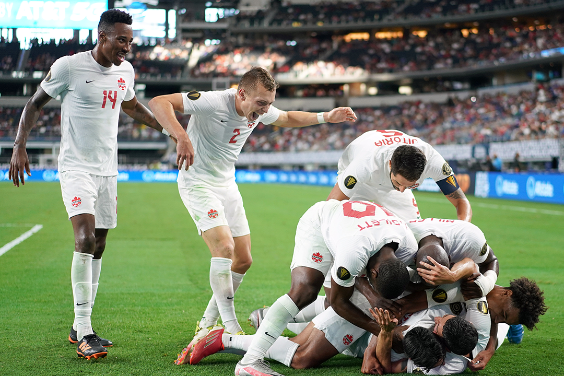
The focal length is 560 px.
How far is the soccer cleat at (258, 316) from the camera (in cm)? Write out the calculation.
Edges: (268, 306), (255, 330)
Physical span ≈ 25.8 cm
Span in pixels = sqrt((268 - 255)^2 + (330 - 306)^2) = 27 px
Distance = focal length * physical span / span in pixels = 560 * 25.8 / 27 = 535.1 cm
